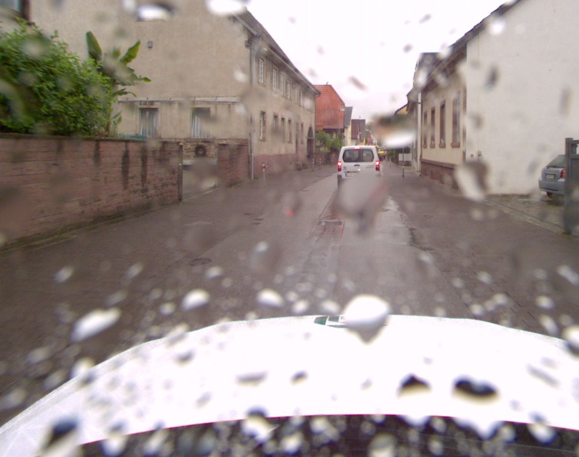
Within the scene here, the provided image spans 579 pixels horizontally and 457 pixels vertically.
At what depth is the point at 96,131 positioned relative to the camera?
8.09 meters

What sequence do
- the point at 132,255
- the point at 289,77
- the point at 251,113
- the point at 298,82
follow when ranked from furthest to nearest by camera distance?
the point at 298,82 > the point at 289,77 > the point at 251,113 > the point at 132,255

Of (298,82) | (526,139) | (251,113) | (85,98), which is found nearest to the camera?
(85,98)

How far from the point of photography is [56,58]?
6.84 meters

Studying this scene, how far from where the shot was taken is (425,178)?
75.6ft

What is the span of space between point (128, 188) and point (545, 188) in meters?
11.0

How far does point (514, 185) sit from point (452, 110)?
413 centimetres

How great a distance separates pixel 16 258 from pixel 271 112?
65.8 ft

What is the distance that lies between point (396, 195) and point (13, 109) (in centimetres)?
1126

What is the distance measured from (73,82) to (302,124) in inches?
1139

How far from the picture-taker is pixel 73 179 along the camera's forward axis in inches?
302

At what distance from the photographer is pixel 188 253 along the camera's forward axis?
6.57m

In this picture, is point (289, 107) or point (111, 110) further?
point (289, 107)

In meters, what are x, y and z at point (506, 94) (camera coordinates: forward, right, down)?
(13.55, 7.38, -4.45)

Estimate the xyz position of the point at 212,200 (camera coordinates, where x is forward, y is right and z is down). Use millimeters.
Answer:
(13120, -2180, -851)

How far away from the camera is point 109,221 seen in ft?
28.3

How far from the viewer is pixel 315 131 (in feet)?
163

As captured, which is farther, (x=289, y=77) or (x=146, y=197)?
(x=289, y=77)

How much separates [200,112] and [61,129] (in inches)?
599

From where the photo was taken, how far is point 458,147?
15421 mm

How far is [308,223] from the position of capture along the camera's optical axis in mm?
9373

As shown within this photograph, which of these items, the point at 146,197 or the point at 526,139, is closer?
the point at 146,197

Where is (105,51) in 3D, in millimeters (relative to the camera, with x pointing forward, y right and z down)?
(10479, -4367, -4200)
